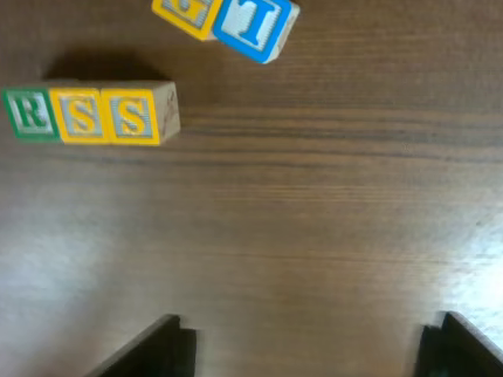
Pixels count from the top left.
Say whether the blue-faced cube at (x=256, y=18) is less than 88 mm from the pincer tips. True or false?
false

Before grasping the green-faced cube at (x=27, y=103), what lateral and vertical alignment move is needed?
That's 147 mm left and 32 mm up.

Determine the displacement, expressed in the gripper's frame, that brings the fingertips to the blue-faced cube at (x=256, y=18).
Go 14 mm left, 74 mm up and 123 mm forward.

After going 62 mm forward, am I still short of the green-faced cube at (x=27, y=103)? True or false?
true

